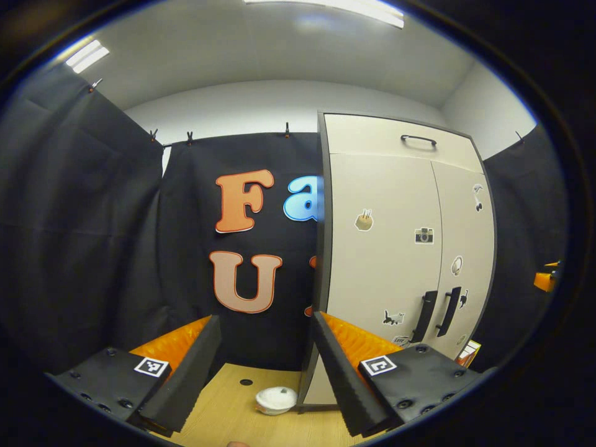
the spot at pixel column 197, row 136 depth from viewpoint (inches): 41.9
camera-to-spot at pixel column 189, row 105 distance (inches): 45.6
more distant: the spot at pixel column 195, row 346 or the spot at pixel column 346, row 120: spot at pixel column 346, row 120
